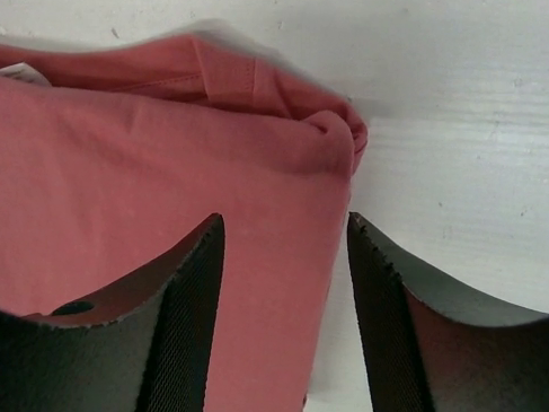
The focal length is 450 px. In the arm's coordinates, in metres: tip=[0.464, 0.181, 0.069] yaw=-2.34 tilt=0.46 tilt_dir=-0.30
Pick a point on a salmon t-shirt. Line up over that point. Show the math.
Salmon t-shirt: pixel (58, 186)
Going straight down, the gripper lands at: (303, 172)
Gap right in the image ≈ -0.116 m
Gap up in the image ≈ -0.022 m
Image right, in the arm's axes = (cos(yaw), sin(yaw)) = (cos(-2.34), sin(-2.34)) = (-0.696, -0.718)
Image up, in the arm's axes = (-sin(yaw), cos(yaw)) = (0.718, -0.696)
Move = gap right * image right + gap up * image up = -0.116 * (-0.696, -0.718) + (-0.022) * (0.718, -0.696) = (0.065, 0.099) m
New position = tip + move = (0.464, 0.181) + (0.065, 0.099) = (0.529, 0.280) m
Length of the move = sqrt(0.065^2 + 0.099^2) = 0.118 m
Lined up before moving (within 0.02 m)? 0.118 >= 0.02, so no
